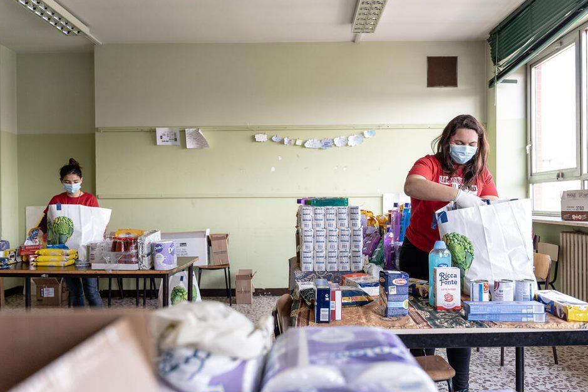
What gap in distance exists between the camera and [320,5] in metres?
4.17

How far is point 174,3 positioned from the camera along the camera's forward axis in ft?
13.6

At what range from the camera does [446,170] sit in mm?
2085

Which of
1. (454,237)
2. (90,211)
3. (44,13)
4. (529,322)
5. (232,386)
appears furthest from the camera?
(44,13)

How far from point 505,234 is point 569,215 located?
2423 mm

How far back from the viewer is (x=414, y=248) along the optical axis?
2145 millimetres

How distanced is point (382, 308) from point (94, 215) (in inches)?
98.6

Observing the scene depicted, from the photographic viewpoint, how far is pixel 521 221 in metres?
1.62

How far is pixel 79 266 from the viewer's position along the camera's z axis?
2.99m

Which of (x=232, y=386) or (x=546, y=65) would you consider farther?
(x=546, y=65)

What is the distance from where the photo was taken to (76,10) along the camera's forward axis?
433 centimetres

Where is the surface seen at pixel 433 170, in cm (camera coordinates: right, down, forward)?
(71, -13, 206)

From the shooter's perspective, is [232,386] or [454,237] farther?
[454,237]

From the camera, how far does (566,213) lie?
353cm

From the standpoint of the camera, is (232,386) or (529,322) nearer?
(232,386)

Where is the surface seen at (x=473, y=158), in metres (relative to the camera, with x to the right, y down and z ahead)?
(0.90, -0.19, 2.04)

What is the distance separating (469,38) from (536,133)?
140 centimetres

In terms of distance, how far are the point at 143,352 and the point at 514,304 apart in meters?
1.25

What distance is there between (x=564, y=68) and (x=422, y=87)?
1.49 metres

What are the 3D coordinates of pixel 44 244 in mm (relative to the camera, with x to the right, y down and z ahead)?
(-1949, 382, 3298)

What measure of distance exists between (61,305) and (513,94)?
19.1ft

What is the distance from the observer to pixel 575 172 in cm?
389

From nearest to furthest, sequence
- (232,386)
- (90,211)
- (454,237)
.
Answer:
(232,386) < (454,237) < (90,211)
